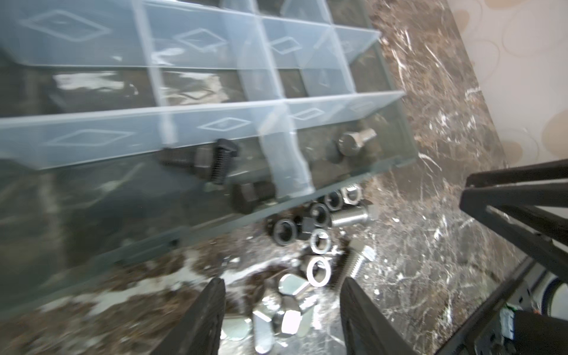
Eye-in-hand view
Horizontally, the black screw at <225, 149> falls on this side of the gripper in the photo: left
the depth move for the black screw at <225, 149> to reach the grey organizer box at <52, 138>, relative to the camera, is closer
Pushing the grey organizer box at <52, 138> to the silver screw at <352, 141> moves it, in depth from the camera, farther
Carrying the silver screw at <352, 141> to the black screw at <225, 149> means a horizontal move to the left in the frame.
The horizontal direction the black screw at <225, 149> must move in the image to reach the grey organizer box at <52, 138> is left.
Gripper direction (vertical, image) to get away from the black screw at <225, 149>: down.
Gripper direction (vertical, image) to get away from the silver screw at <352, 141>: down.
